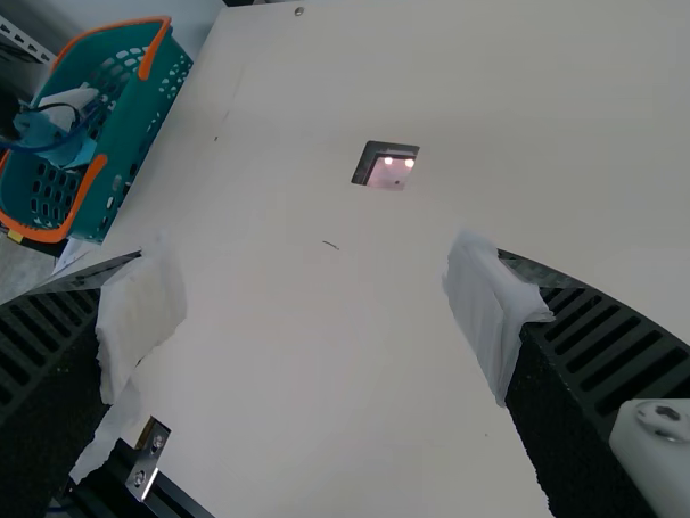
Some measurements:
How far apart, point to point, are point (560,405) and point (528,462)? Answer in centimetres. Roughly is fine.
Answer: roughly 29 cm
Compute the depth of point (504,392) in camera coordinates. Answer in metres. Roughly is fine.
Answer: It's about 0.08 m away.
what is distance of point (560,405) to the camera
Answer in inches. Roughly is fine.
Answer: Roughly 3 in.
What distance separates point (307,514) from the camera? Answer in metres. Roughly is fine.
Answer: Roughly 0.37 m.
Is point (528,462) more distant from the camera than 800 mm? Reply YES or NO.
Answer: NO
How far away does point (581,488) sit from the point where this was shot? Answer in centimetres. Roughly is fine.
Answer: Around 6 cm.
